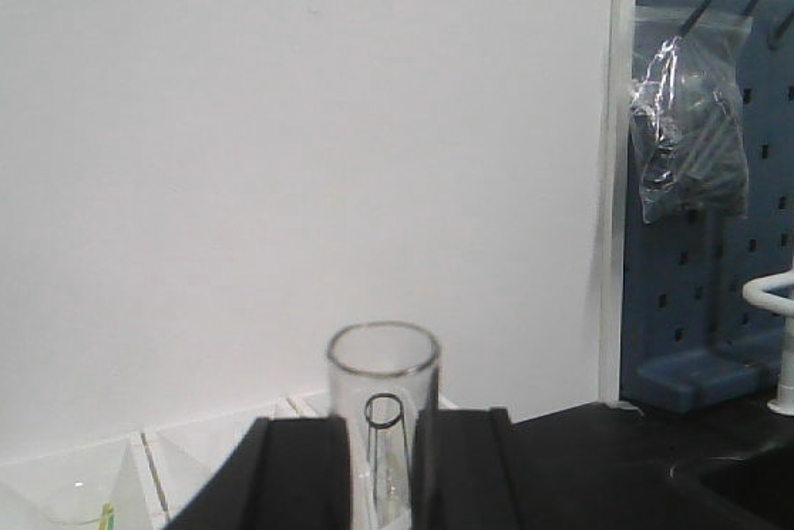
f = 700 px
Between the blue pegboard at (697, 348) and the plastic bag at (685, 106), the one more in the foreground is the plastic bag.
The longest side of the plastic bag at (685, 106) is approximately 9.0 inches.
